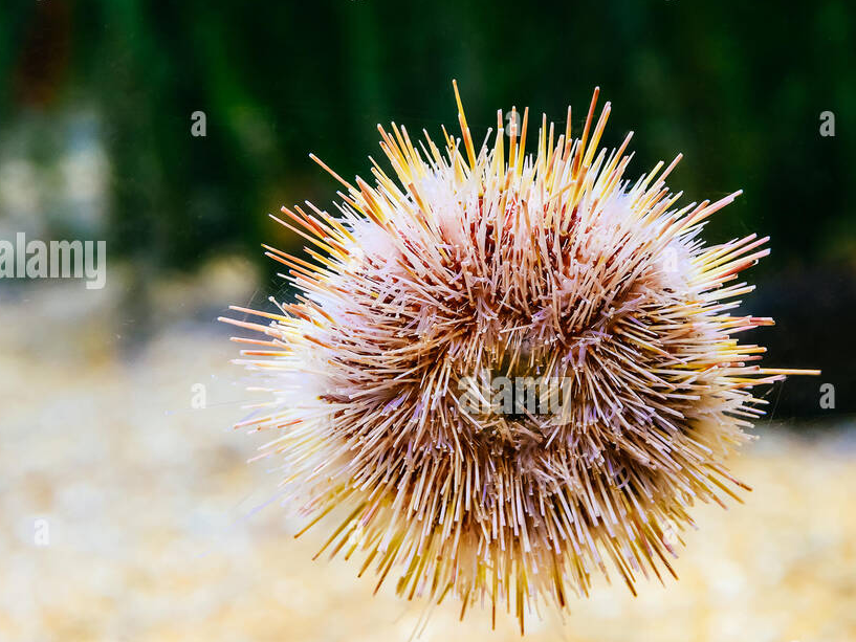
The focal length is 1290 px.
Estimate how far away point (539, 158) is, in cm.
17.7
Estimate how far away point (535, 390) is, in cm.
17.5
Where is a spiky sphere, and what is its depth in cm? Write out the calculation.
Position in the image: (505, 366)
Opposite edges: (243, 423), (767, 321)
Span in pixels = √((767 − 243)² + (423 − 321)²) = 534 px
True span ≈ 7.3 cm
Distance from the camera = focal length × true span ÷ span in pixels = 1290 × 7.3 ÷ 534 = 17.6 cm
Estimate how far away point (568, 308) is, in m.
0.174
